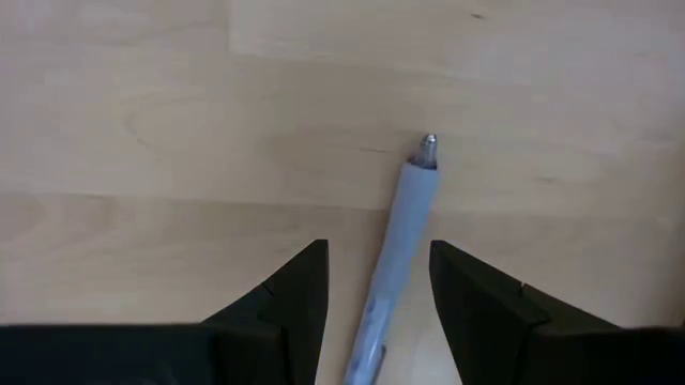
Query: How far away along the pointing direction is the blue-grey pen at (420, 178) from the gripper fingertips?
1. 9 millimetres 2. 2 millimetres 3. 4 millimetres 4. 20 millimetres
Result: 4
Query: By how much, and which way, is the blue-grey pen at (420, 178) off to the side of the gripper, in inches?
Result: right by 0.6 inches
